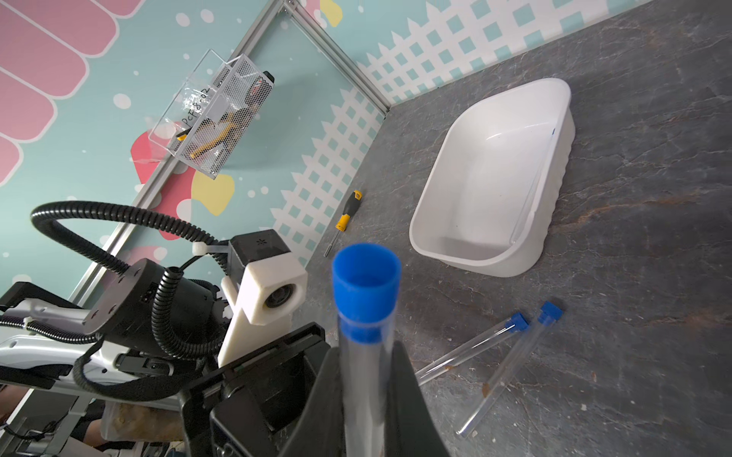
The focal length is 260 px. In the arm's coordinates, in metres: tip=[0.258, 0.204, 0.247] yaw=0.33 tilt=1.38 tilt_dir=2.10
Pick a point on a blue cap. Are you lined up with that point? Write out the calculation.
Blue cap: at (553, 313)
Going straight down, the gripper lands at: (575, 454)
Offset right in the image ≈ 0.037 m (as if seen from straight overhead; perspective puts the point's pixel left of the landing spot)
Offset up in the image ≈ 0.095 m
Image right, in the arm's axes = (cos(yaw), sin(yaw)) = (cos(0.33), sin(0.33)) = (0.946, 0.324)
Image up, in the arm's axes = (-sin(yaw), cos(yaw)) = (-0.324, 0.946)
Move = offset right * image right + offset up * image up = 0.037 * (0.946, 0.324) + 0.095 * (-0.324, 0.946) = (0.004, 0.102) m
Goal = tip + move = (0.258, 0.204) + (0.004, 0.102) = (0.262, 0.306) m
Distance to move = sqrt(0.004^2 + 0.102^2) = 0.102 m
Lined up (within 0.02 m)? 0.102 >= 0.02, so no
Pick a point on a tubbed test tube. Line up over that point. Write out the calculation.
Tubbed test tube: at (527, 343)
Going straight down, the gripper lands at: (575, 454)
Offset right in the image ≈ 0.002 m
Offset up in the image ≈ 0.082 m
Image right, in the arm's axes = (cos(yaw), sin(yaw)) = (cos(0.33), sin(0.33)) = (0.946, 0.324)
Image up, in the arm's axes = (-sin(yaw), cos(yaw)) = (-0.324, 0.946)
Move = offset right * image right + offset up * image up = 0.002 * (0.946, 0.324) + 0.082 * (-0.324, 0.946) = (-0.025, 0.078) m
Goal = tip + move = (0.258, 0.204) + (-0.025, 0.078) = (0.233, 0.282) m
Distance to move = sqrt((-0.025)^2 + 0.078^2) = 0.082 m
Lined up before the move (within 0.02 m)? 0.082 >= 0.02, so no
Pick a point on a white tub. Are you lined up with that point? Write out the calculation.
White tub: at (481, 219)
Going straight down, the gripper lands at: (575, 454)
Offset right in the image ≈ 0.016 m (as if seen from straight overhead; perspective puts the point's pixel left of the landing spot)
Offset up in the image ≈ 0.243 m
Image right, in the arm's axes = (cos(yaw), sin(yaw)) = (cos(0.33), sin(0.33)) = (0.946, 0.324)
Image up, in the arm's axes = (-sin(yaw), cos(yaw)) = (-0.324, 0.946)
Move = offset right * image right + offset up * image up = 0.016 * (0.946, 0.324) + 0.243 * (-0.324, 0.946) = (-0.064, 0.235) m
Goal = tip + move = (0.258, 0.204) + (-0.064, 0.235) = (0.194, 0.439) m
Distance to move = sqrt((-0.064)^2 + 0.235^2) = 0.244 m
Lined up (within 0.02 m)? 0.244 >= 0.02, so no
